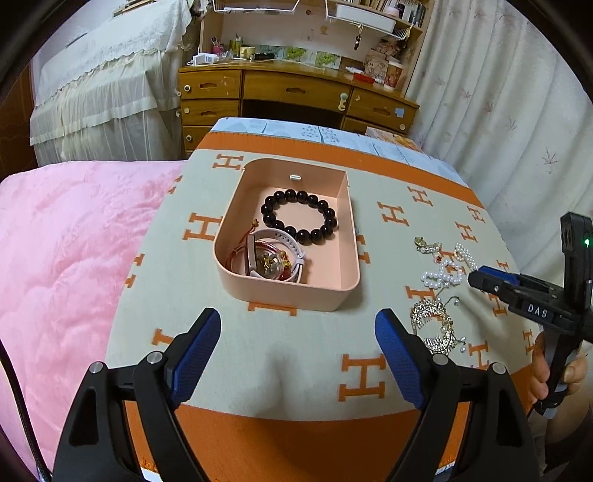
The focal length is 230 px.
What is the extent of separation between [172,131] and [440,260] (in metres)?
1.333

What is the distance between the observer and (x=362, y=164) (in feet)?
1.326

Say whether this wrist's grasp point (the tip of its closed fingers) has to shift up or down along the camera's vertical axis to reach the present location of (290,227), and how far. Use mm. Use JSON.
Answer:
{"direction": "up", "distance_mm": 61}

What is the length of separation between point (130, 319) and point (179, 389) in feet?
0.549

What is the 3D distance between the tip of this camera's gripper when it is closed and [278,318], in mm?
79

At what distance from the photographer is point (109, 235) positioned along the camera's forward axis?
0.368 metres

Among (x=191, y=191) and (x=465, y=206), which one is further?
(x=465, y=206)

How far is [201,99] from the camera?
869 millimetres

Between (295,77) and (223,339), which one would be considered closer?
(223,339)

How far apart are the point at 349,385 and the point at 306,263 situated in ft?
0.436

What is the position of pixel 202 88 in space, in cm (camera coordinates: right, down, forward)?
(-44.4, -78.1, 81.8)

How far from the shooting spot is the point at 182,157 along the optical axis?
1154 mm

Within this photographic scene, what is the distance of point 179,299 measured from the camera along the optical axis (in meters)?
0.197

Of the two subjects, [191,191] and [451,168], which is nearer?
[191,191]

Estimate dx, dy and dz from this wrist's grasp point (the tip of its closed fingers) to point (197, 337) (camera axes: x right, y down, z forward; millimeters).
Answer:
(-40, 1, -47)

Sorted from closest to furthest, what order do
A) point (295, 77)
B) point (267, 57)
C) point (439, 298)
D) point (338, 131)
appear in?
point (439, 298) → point (338, 131) → point (295, 77) → point (267, 57)

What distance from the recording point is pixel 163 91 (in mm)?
802

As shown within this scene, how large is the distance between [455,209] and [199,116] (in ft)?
3.820

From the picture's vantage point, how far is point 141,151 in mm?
969

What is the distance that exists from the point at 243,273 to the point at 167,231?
0.372 ft

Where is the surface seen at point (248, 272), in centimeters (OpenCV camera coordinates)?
(-4.2, 1.9, 20.0)

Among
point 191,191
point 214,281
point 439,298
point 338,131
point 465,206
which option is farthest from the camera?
point 338,131

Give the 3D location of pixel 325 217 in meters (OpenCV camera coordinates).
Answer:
(0.038, -0.042, 0.279)

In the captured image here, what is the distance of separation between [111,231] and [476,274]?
62.2 cm

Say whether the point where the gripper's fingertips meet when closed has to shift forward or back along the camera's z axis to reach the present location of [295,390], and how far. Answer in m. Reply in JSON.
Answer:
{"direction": "forward", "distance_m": 0.035}

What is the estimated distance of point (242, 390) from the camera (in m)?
0.160

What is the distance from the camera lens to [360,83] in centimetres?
82.0
